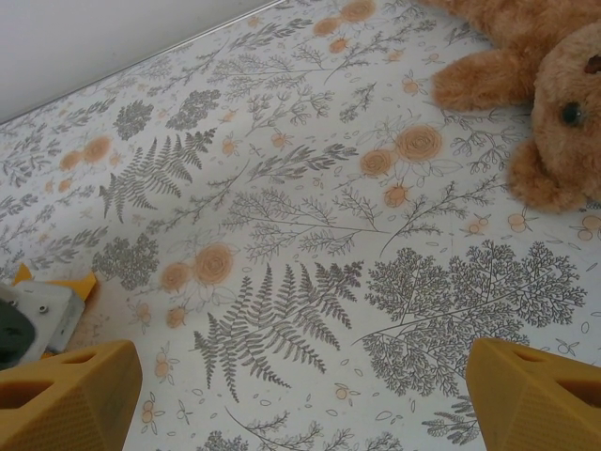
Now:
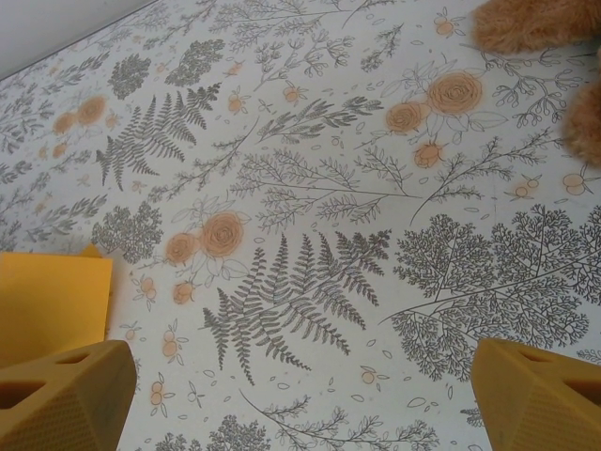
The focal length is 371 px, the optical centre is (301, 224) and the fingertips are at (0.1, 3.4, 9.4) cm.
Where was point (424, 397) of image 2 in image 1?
[391, 411]
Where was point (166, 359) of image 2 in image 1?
[158, 379]
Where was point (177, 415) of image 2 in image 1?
[166, 432]
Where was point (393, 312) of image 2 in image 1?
[364, 334]
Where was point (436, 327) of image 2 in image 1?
[401, 347]
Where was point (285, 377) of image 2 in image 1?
[267, 394]
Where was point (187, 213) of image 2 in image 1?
[182, 245]
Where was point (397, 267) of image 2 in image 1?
[368, 294]
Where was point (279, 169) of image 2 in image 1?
[266, 206]
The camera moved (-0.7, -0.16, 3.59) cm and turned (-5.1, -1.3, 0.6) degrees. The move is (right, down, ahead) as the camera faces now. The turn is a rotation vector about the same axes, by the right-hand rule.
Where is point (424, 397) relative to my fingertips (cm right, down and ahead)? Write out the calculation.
In image 1: (391, 411)
Lens distortion: small
Without the rotation = (391, 411) rotated by (5.1, 1.3, -0.6) degrees = (398, 371)
Disparity in x = 398 - 424 = -26 px
Pixels from centre = 398 - 301 = 97 px
Depth = (focal length × move right - pixels from centre × move ahead) / disparity = (371 × (-0.7) - 97 × 3.59) / (-26) = (-259.7 - 348.23) / (-26) = -607.93 / (-26) = 23.4 cm
Right of the camera ≈ 7.9 cm
Down from the camera ≈ 11.0 cm
Offset = (right, down, depth) - fingertips = (7.9, 11.0, 23.4) - (0.1, 3.4, 9.4) = (7.8, 7.6, 14.0) cm
Between the fingers? no
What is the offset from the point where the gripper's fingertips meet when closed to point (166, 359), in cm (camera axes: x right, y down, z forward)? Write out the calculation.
In image 1: (158, 379)
Lens distortion: small
Without the rotation = (158, 379) rotated by (5.1, 1.3, -0.6) degrees = (173, 342)
Disparity in y = 342 - 359 = -17 px
Pixels from centre = 342 - 224 = 118 px
Depth = (focal length × move down - pixels from centre × move ahead) / disparity = (371 × (-0.16) - 118 × 3.59) / (-17) = (-59.36 - 423.62) / (-17) = -482.98 / (-17) = 28.4 cm
Right of the camera = (x - centre x) × depth / focal length = (166 - 301) × 28.4 / 371 = -10.3 cm
Down from the camera = (y - centre y) × depth / focal length = (359 - 224) × 28.4 / 371 = 10.3 cm
Offset = (right, down, depth) - fingertips = (-10.3, 10.3, 28.4) - (0.1, 3.4, 9.4) = (-10.4, 6.9, 19.0) cm
Between the fingers? no
